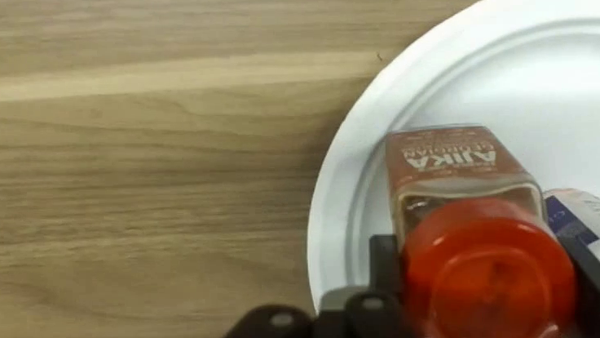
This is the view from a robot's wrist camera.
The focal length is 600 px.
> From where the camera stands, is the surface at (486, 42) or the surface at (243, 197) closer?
the surface at (486, 42)
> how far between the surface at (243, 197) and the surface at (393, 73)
89 mm
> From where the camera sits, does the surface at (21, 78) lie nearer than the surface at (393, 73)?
no
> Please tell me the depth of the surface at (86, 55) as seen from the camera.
256 mm
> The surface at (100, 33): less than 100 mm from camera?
no
